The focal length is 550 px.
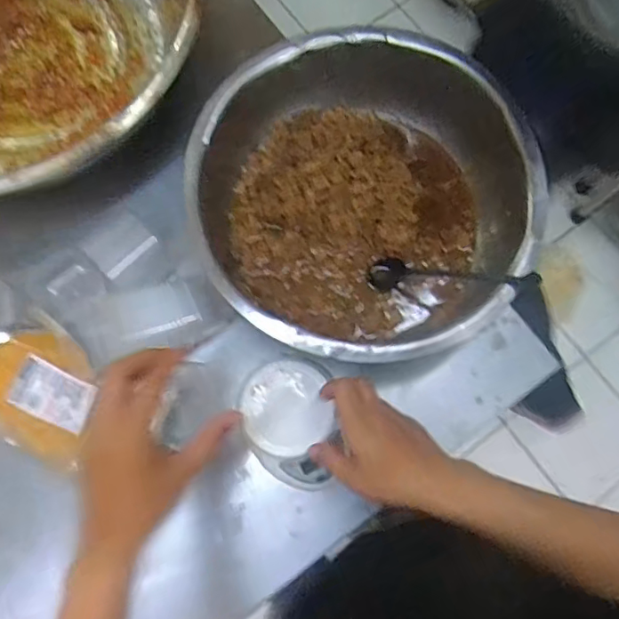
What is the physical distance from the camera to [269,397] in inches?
24.57

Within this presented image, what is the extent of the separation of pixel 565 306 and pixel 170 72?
49.10 inches

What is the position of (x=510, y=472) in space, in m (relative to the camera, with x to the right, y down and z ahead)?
(0.514, 0.418, 1.404)

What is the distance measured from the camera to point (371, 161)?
65.7 cm

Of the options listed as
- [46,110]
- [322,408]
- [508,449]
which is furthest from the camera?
[508,449]

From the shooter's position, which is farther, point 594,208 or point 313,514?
point 594,208

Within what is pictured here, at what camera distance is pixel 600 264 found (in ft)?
4.79

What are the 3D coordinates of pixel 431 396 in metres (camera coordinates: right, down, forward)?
(0.147, 0.104, 0.658)

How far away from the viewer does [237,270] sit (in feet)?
2.14

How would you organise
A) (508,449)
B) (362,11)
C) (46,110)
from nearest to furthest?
(46,110) < (508,449) < (362,11)

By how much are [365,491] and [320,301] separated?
0.24 meters

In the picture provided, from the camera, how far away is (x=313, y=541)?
620 millimetres

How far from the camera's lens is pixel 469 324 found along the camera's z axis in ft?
1.77

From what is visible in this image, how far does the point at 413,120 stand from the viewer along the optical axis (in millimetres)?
706

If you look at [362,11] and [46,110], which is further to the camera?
[362,11]

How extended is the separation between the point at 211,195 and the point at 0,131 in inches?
12.57

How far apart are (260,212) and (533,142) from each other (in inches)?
12.41

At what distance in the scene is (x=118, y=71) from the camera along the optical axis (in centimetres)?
74.8

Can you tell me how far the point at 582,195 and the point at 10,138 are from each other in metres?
1.42

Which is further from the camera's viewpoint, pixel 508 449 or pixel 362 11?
pixel 362 11

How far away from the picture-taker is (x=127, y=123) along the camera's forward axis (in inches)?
22.70

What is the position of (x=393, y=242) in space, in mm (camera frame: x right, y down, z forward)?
(100, -80, 653)

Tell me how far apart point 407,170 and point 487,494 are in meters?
0.39
